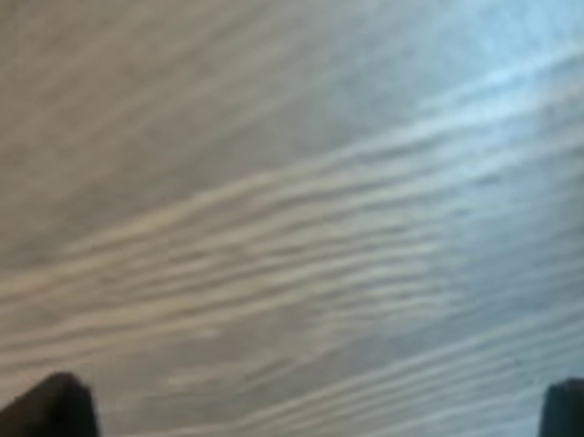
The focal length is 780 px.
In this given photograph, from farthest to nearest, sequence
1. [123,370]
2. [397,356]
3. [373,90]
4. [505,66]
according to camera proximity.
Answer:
[123,370], [397,356], [373,90], [505,66]

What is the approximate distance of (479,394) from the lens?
284 mm

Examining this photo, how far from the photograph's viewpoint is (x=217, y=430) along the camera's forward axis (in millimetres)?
337

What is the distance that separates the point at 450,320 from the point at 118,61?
163mm

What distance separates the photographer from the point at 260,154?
0.967 feet

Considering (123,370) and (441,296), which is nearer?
(441,296)

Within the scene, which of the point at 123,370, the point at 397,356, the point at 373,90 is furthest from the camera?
the point at 123,370

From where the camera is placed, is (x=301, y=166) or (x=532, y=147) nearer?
(x=532, y=147)

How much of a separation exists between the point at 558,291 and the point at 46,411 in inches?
8.31

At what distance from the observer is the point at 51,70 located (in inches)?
12.81

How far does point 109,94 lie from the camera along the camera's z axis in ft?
1.038

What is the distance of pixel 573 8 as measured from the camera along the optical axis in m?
0.236

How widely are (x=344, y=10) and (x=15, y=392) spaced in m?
0.243

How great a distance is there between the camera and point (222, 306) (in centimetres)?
32.0

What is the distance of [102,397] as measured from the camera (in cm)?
36.0

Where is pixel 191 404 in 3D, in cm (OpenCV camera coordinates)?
(-4.2, 7.7, 33.9)

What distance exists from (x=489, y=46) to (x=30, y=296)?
9.20 inches

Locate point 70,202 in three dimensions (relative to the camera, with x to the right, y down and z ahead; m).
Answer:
(-0.095, -0.007, 0.339)

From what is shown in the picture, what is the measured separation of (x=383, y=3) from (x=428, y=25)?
18 mm

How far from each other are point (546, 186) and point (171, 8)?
0.502 ft

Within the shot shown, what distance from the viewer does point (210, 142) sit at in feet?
0.993

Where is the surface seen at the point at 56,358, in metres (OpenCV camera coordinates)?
(-0.106, 0.063, 0.365)

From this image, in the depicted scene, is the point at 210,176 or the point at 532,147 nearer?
the point at 532,147
